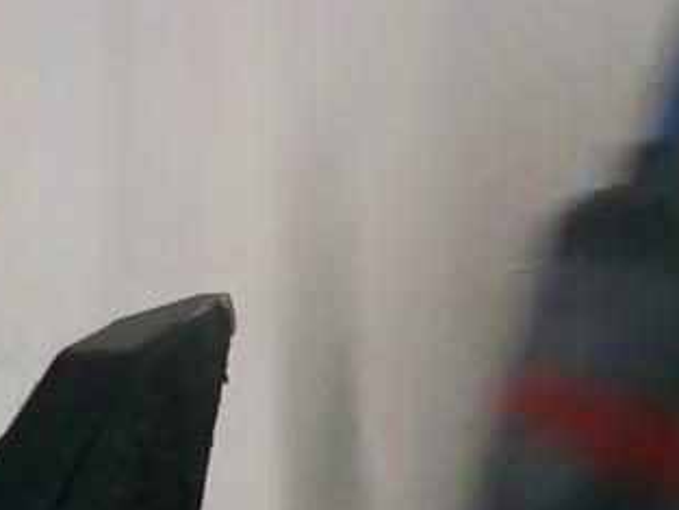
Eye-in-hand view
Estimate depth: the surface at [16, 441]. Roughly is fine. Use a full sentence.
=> The distance between the camera and the surface at [16, 441] comes out to 7 cm.
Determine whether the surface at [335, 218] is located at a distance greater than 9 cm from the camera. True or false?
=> true
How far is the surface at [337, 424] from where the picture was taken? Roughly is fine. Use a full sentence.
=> From the viewpoint of this photo, the surface at [337, 424] is 16 cm away.
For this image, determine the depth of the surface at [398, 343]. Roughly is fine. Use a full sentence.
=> The surface at [398, 343] is at a depth of 16 cm.
